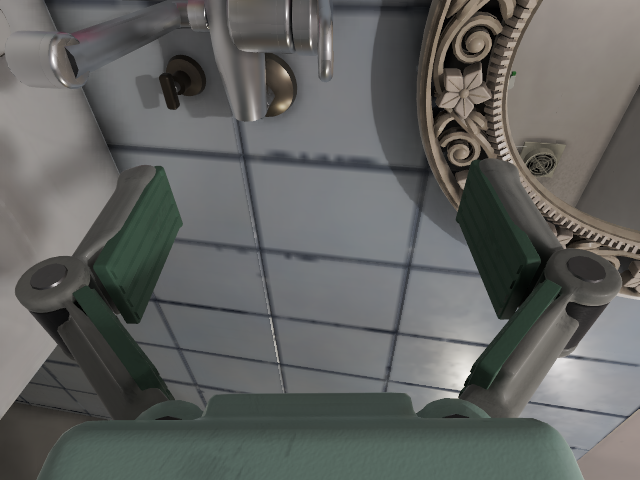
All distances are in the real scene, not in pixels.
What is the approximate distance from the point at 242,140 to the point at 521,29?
27.4 cm

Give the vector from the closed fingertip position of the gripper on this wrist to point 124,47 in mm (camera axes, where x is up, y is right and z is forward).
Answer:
(91, -108, 89)

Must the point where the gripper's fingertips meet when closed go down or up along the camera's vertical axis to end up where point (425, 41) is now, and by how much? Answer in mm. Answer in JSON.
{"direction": "up", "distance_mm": 132}

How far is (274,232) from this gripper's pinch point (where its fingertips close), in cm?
39.0

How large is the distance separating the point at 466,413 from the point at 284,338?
25.41 inches

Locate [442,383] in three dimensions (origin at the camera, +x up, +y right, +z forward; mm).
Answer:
(-250, 213, 702)

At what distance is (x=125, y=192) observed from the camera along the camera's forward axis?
0.12 metres

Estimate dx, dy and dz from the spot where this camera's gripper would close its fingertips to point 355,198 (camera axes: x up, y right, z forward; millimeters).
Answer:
(31, 42, 326)

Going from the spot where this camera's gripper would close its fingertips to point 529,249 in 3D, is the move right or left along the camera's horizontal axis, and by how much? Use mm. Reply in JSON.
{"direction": "right", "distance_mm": 51}

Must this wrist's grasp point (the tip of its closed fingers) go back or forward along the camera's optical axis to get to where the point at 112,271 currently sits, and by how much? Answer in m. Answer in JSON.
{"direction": "back", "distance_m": 0.037}

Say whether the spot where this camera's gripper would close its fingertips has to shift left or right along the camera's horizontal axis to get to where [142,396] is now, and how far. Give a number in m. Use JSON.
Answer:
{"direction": "left", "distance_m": 0.034}

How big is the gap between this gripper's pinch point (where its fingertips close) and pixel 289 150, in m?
0.31

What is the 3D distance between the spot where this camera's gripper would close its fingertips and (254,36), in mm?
194

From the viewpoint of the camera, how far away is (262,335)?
0.70 m

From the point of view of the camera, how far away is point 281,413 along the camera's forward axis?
6.0 cm

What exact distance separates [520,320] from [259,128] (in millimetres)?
378

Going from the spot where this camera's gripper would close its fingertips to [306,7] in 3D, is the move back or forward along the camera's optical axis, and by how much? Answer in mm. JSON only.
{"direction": "forward", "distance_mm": 125}

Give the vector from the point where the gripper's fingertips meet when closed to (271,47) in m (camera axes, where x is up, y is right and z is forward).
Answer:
(0.120, -0.034, 0.150)

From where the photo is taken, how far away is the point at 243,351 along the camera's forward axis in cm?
74.9

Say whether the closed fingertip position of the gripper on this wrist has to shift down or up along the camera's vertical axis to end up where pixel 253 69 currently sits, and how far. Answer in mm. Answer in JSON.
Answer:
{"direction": "up", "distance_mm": 114}
